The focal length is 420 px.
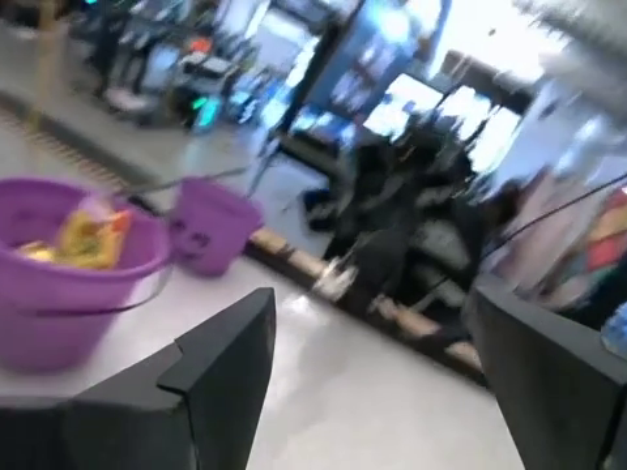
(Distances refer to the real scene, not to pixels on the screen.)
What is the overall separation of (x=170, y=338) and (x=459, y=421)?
442mm

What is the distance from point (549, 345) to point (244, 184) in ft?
13.637

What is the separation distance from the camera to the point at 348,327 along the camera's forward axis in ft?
2.421

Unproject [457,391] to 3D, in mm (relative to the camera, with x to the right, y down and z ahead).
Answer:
(249, 269, 711)

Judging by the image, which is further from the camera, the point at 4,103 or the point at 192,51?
the point at 192,51

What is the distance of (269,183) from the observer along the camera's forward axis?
440.8 cm

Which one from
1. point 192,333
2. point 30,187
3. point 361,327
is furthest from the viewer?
point 361,327

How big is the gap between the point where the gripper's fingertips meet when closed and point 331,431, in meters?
0.438

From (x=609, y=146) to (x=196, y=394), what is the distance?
542.0cm

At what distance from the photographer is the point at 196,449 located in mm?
63

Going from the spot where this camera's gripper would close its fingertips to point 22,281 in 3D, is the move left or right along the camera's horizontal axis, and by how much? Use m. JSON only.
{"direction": "left", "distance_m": 0.233}

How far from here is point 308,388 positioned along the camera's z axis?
543 millimetres

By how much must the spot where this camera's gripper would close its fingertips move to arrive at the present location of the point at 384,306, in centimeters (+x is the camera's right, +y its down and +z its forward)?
(12.7, 12.1, 72.4)

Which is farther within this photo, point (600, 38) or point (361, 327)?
point (600, 38)

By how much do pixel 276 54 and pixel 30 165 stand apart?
297.0 cm

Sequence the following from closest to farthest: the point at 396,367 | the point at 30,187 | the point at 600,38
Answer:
the point at 30,187 < the point at 396,367 < the point at 600,38

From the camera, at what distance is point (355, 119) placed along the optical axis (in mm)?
1585

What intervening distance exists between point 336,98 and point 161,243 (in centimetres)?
112.8

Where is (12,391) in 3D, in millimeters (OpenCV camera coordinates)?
(-255, 133, 365)

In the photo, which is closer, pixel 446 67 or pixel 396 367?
pixel 396 367

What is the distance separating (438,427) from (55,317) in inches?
19.81

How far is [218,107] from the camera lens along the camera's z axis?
478.8 centimetres

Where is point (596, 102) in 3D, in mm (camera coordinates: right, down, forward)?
(2988, -1399, 4307)

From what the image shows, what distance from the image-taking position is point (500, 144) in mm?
4588

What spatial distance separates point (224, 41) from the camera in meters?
4.603

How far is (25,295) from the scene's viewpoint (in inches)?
13.09

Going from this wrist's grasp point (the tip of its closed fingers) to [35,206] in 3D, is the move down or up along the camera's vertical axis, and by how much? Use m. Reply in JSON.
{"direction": "up", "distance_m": 0.048}
